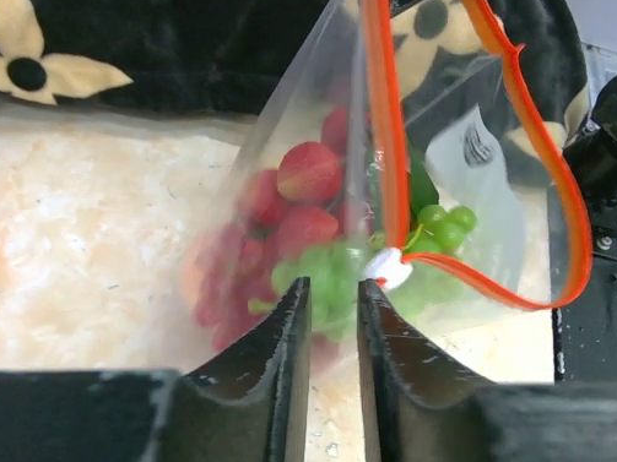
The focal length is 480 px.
the spot at (9,278) range from camera (cm): 37.2
measured depth of the spot at (137,200) (cm): 43.0
nearest to cam (the spot at (28,351)|the spot at (558,34)): spot at (28,351)
est. distance the spot at (545,232) to the spot at (137,200) (cm): 39.2
the spot at (545,232) depth value (cm): 47.0
camera-to-spot at (421,374) distance (cm): 7.7
the spot at (104,439) z-depth (cm): 3.2
